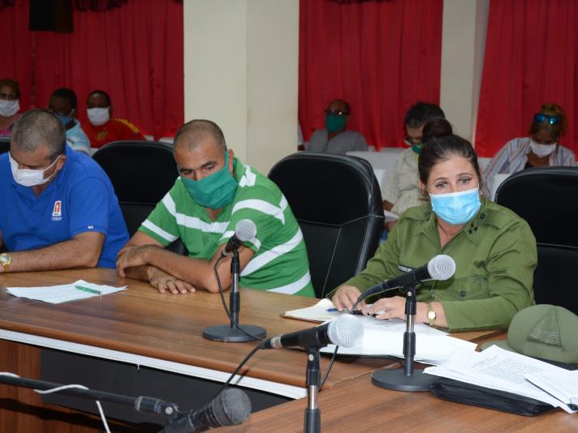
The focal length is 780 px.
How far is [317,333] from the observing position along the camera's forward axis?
105 centimetres

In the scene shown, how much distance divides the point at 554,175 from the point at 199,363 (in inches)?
48.4

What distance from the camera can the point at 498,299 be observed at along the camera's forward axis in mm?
2043

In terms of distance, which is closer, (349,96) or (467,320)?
(467,320)

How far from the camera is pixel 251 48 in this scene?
4303 millimetres

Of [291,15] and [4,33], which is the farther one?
[4,33]

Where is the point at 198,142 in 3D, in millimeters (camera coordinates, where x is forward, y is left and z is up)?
(2486, 290, 238)

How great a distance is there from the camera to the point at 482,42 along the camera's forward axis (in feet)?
21.4

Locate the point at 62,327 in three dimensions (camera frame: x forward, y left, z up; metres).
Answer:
(2.02, 0.59, -0.29)

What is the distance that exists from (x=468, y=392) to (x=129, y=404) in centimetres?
77

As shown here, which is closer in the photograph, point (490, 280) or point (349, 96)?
point (490, 280)

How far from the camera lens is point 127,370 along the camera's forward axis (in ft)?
6.52

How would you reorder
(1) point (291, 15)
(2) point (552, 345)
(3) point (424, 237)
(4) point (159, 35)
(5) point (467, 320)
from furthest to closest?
(4) point (159, 35)
(1) point (291, 15)
(3) point (424, 237)
(5) point (467, 320)
(2) point (552, 345)

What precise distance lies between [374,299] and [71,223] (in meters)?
1.17

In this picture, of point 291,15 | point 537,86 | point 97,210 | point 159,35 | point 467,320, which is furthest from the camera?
point 159,35

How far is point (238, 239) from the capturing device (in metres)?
1.73

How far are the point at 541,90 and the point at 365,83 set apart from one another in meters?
1.68

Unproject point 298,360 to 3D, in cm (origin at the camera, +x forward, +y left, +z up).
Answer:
(174, -2, -32)

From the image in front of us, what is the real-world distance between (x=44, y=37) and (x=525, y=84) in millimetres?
5714

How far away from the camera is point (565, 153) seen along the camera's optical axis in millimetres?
5451

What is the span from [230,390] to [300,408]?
62 centimetres

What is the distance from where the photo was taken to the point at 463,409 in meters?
1.44

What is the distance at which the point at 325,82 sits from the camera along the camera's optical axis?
7571 millimetres
